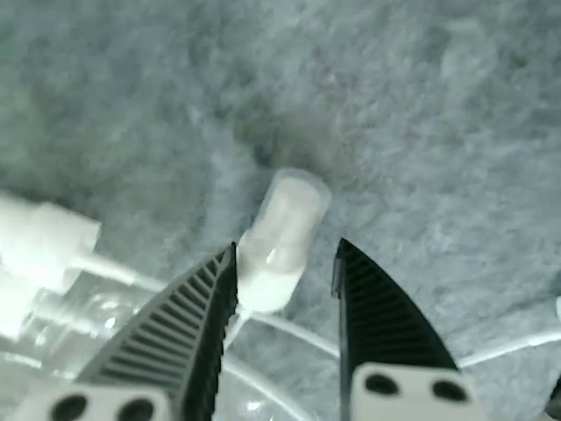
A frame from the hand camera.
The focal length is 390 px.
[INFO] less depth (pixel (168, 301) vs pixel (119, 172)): Pixel (168, 301)
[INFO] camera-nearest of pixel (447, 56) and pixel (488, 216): Pixel (447, 56)
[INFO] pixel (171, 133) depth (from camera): 126 millimeters
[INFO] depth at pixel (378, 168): 134 millimeters
